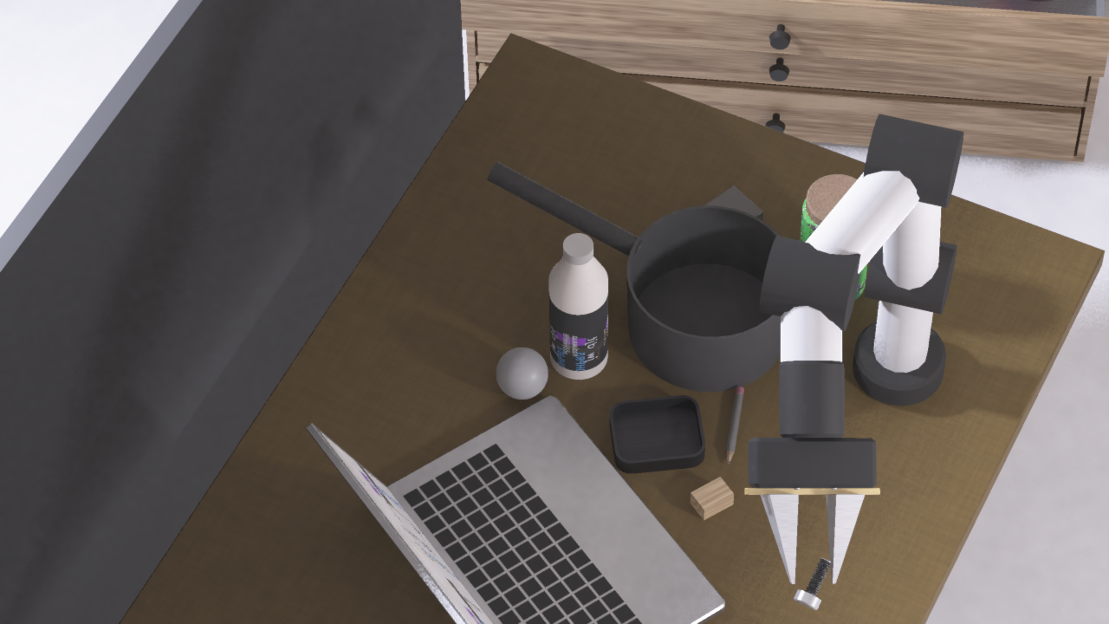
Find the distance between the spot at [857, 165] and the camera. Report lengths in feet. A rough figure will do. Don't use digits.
eleven feet
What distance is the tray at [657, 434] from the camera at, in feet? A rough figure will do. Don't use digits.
eleven feet
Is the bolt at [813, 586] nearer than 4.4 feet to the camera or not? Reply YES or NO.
NO
